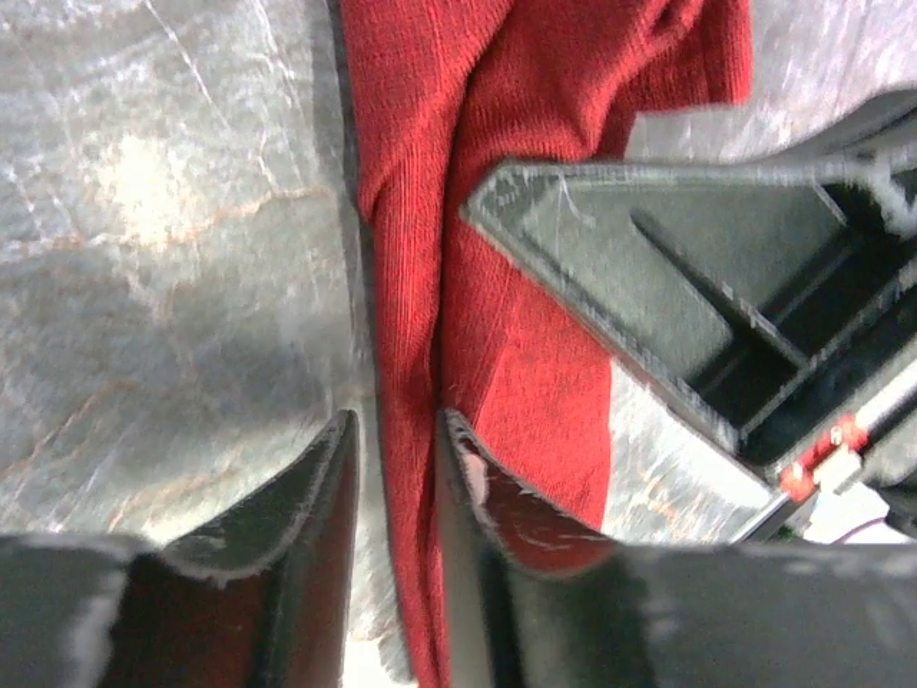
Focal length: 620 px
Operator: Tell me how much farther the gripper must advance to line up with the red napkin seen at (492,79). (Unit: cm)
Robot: 4.5 centimeters.
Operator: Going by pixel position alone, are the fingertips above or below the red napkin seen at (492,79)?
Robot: Below.
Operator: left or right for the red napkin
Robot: Right.
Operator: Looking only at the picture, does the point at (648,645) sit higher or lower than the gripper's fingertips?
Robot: Lower.
